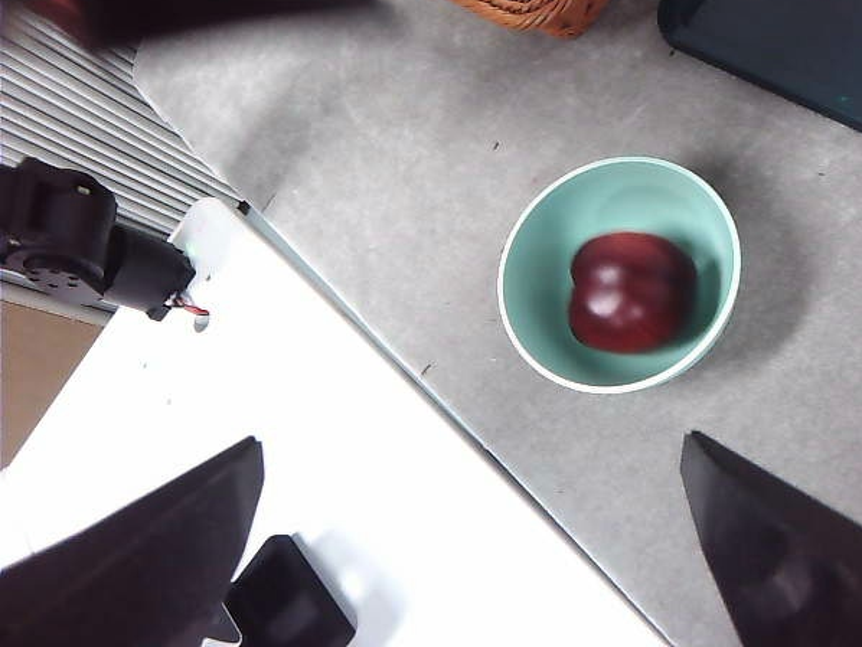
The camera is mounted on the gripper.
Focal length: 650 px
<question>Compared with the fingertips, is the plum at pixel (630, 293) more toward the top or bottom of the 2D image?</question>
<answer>Top.</answer>
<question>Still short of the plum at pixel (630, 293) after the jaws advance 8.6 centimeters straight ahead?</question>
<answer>Yes.</answer>
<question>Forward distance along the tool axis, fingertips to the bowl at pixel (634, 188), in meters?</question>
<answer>0.237 meters.</answer>
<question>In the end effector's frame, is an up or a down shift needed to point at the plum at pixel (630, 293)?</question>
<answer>Down.</answer>
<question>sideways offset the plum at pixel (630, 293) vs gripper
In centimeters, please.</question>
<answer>7.4 centimeters right.</answer>
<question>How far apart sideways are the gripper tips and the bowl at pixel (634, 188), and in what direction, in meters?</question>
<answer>0.085 meters right.</answer>
